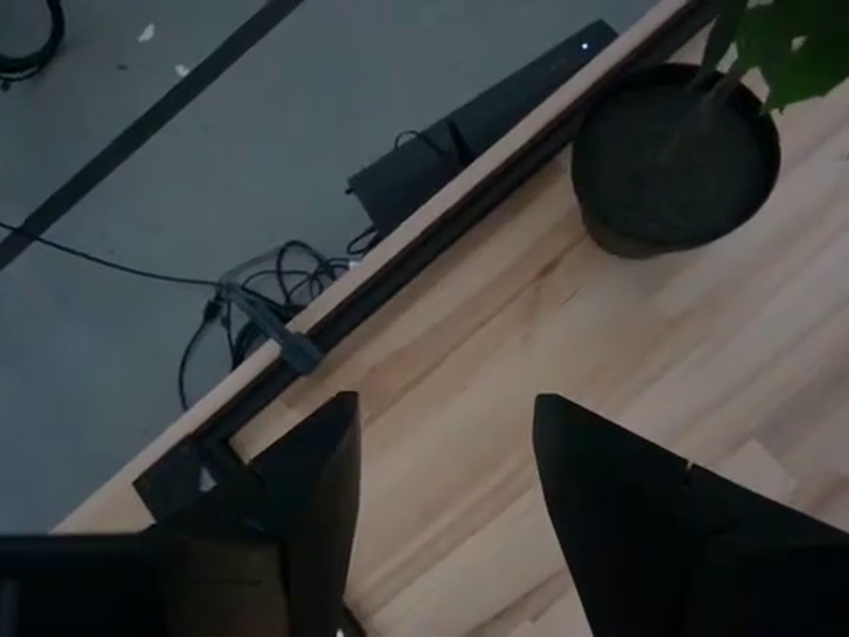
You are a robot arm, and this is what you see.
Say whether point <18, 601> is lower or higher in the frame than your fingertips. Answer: lower
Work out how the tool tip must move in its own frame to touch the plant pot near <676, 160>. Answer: right 16.9 centimeters, then up 3.0 centimeters, then forward 28.4 centimeters
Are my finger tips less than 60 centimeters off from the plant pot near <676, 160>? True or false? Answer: true
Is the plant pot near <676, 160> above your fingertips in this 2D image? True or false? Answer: true
